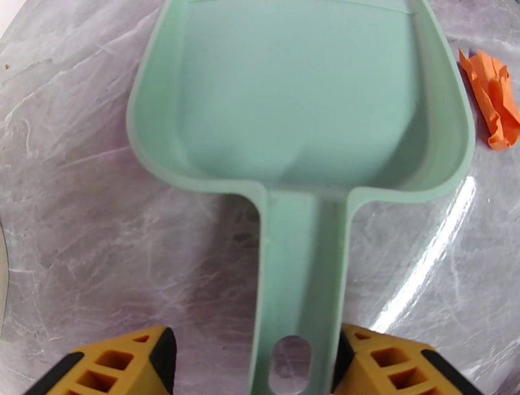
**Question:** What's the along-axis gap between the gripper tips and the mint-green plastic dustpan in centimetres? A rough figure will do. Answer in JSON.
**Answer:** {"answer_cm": 6}

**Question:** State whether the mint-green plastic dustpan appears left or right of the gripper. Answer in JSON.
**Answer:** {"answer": "right"}

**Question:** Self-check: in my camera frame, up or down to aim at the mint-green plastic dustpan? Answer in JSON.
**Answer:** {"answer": "up"}

